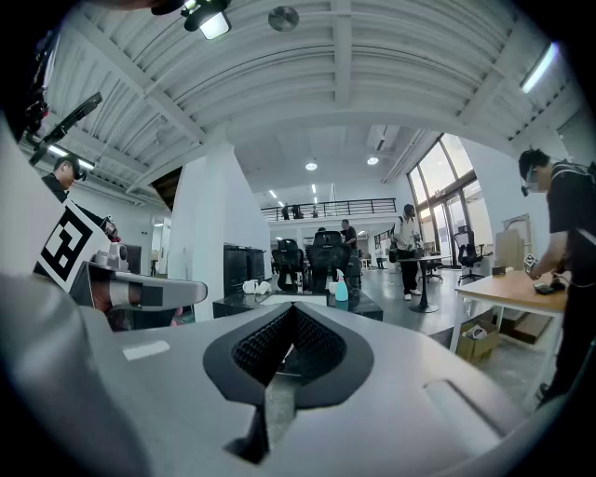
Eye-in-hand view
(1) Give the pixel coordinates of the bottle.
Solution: (340, 289)
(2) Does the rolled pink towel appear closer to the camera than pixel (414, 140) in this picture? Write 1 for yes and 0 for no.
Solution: Not in frame
